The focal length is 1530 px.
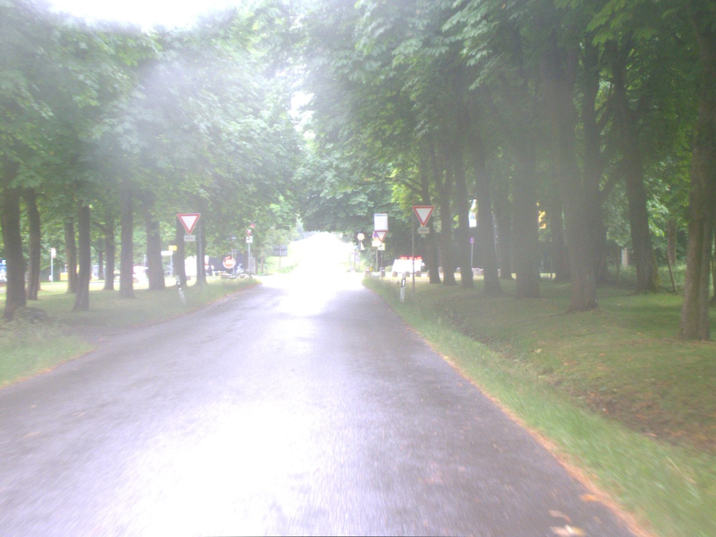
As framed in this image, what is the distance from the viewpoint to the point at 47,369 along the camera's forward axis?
21652 mm

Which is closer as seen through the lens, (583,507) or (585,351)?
(583,507)

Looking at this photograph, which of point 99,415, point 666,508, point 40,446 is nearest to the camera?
point 666,508

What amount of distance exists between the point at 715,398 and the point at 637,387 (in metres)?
2.34

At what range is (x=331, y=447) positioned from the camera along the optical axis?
1179 cm

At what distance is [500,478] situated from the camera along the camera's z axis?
34.0ft

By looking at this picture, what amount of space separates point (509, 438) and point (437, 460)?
148cm

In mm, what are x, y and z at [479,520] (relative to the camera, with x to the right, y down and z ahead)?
(690, 1419, 8726)

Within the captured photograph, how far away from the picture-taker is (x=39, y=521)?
8622 mm

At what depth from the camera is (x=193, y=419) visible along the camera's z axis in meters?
13.9

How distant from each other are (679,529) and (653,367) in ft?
47.6

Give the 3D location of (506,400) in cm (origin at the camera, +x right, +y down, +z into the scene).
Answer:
(152, 134, 1567)

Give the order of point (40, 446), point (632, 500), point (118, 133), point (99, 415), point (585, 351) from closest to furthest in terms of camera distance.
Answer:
point (632, 500), point (40, 446), point (99, 415), point (585, 351), point (118, 133)

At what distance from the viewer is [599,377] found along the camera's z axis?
2229cm

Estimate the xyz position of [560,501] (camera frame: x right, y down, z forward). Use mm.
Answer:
(1225, 1408, 9337)

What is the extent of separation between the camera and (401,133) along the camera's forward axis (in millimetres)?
57498

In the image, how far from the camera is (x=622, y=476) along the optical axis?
32.7 ft

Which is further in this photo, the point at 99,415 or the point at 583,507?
the point at 99,415

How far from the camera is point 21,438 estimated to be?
42.5 ft

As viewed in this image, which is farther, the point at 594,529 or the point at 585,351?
the point at 585,351

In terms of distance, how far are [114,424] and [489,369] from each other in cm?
670

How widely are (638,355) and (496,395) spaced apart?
8.51 m

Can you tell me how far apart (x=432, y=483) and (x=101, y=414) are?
5.59 metres
